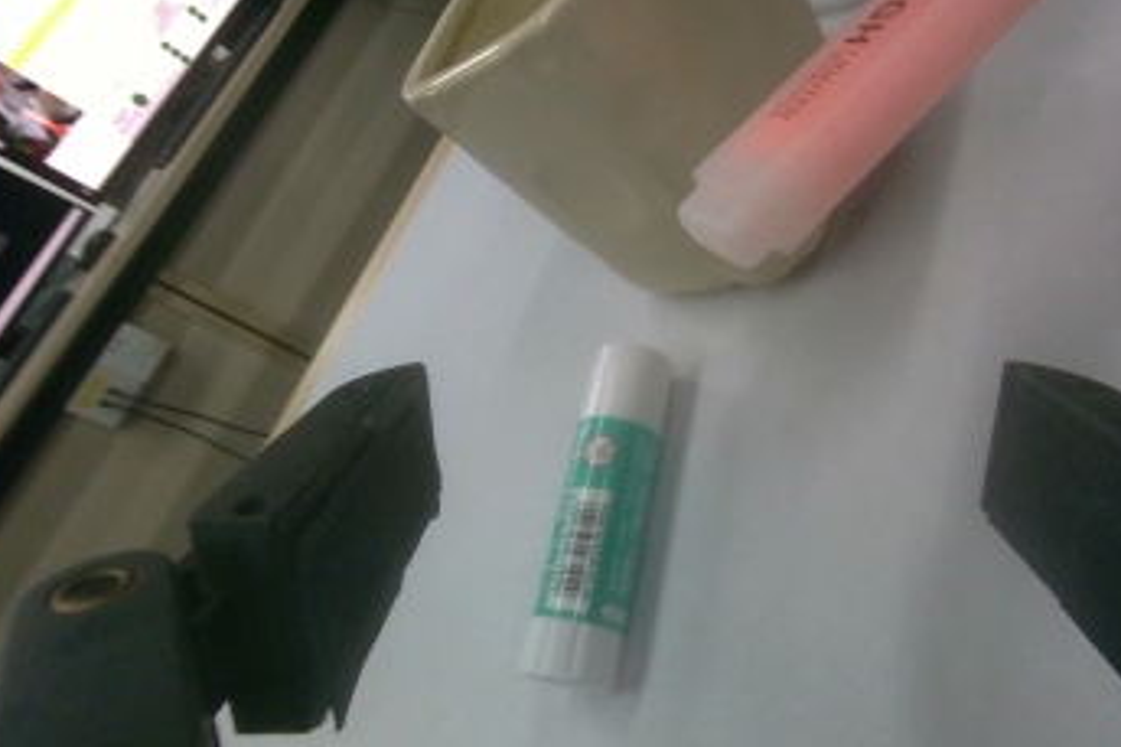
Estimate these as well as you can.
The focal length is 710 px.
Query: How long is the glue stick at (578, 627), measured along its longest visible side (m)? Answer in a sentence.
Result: The span of the glue stick at (578, 627) along its longest direction is 0.095 metres.
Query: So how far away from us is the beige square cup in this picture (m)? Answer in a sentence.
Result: Relative to the camera, the beige square cup sits at a depth of 0.154 metres.
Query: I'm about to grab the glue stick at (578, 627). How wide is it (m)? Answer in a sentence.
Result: The glue stick at (578, 627) is approximately 0.023 metres in width.
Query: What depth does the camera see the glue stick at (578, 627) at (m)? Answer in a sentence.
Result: The glue stick at (578, 627) sits 0.177 metres from the camera.
